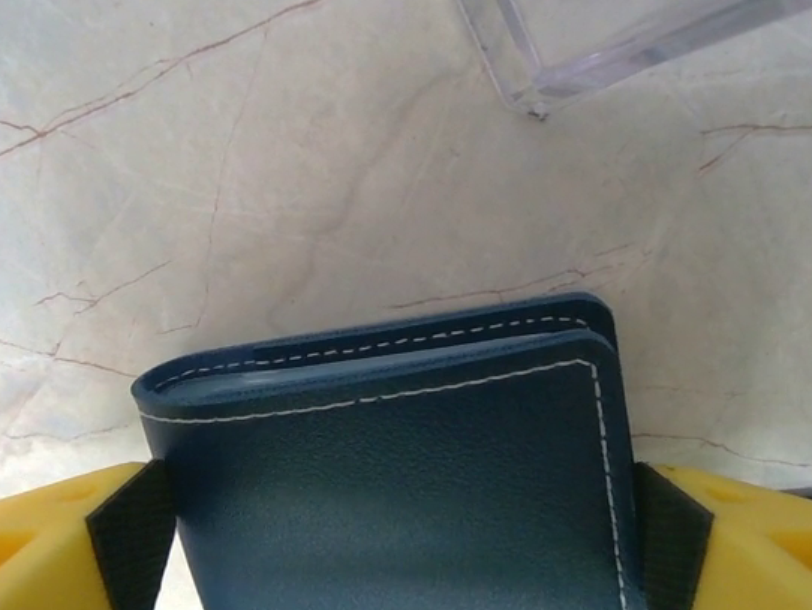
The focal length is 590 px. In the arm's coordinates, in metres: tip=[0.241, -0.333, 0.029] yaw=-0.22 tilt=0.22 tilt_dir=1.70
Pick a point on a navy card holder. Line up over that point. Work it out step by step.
Navy card holder: pixel (403, 481)
Where the gripper would land: (399, 495)
Error right in the picture ≈ 0.002 m
Error up in the picture ≈ 0.007 m
Picture right, in the arm's axes = (cos(yaw), sin(yaw)) = (cos(-0.22), sin(-0.22)) = (0.976, -0.218)
Picture up, in the arm's axes = (-sin(yaw), cos(yaw)) = (0.218, 0.976)
Move = error right × picture right + error up × picture up = 0.002 × (0.976, -0.218) + 0.007 × (0.218, 0.976) = (0.003, 0.006) m
Target = tip + move = (0.241, -0.333) + (0.003, 0.006) = (0.244, -0.327) m
Distance to move = √(0.003² + 0.006²) = 0.007 m
Lined up before moving (within 0.02 m)? 0.007 < 0.02, so yes
